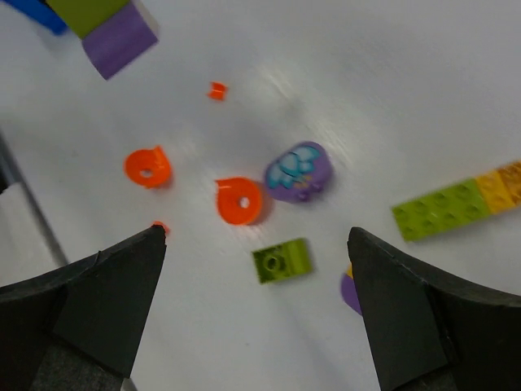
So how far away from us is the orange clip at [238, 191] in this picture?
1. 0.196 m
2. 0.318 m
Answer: 2
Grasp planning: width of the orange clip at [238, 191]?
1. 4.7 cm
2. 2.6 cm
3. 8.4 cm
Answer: 1
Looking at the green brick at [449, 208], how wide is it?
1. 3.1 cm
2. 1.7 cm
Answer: 1
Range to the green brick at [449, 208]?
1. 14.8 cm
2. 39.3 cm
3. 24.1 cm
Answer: 3
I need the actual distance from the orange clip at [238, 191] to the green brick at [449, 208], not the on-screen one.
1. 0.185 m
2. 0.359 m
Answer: 1
